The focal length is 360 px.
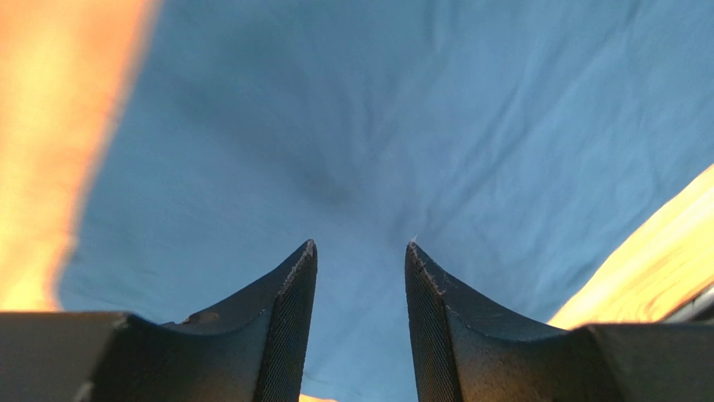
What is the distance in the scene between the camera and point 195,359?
0.150 feet

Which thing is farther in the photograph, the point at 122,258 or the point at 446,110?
the point at 122,258

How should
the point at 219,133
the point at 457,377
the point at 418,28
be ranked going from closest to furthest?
the point at 457,377 < the point at 418,28 < the point at 219,133

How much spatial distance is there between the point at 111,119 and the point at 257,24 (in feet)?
0.331

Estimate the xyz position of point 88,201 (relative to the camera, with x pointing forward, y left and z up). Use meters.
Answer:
(0.224, 0.171, 0.002)

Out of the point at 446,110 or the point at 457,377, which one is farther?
the point at 446,110

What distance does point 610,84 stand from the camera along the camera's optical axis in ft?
0.636

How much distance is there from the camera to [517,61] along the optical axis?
7.45 inches

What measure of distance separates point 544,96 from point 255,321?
19.3 cm

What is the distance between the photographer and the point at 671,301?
0.257 metres

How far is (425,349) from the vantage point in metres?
0.092

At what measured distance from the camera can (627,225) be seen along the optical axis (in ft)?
0.758

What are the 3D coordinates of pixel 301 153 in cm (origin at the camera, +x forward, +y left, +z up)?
(21.1, 3.5, 3.0)

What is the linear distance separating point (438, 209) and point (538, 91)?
3.38 inches

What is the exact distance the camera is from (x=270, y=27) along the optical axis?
183 mm

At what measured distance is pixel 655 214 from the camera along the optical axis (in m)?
0.227

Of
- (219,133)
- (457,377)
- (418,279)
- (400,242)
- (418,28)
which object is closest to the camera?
(457,377)

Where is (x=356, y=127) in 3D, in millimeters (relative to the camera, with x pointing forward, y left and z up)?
(204, 3, 43)

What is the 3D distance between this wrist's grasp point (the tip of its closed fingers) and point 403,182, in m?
0.081

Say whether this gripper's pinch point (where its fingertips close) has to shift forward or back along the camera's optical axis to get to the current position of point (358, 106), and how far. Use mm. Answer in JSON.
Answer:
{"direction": "forward", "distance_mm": 50}

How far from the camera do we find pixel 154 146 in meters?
0.209

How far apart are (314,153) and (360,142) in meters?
0.028

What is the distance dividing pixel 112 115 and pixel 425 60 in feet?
0.577

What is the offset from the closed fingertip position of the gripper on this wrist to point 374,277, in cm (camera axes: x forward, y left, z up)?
(9.9, -0.9, -3.1)

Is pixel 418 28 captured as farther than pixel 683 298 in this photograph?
No

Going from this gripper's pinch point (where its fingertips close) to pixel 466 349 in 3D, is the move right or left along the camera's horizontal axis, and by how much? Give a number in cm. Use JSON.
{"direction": "right", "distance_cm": 1.7}

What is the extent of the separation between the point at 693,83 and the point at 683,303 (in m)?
0.160
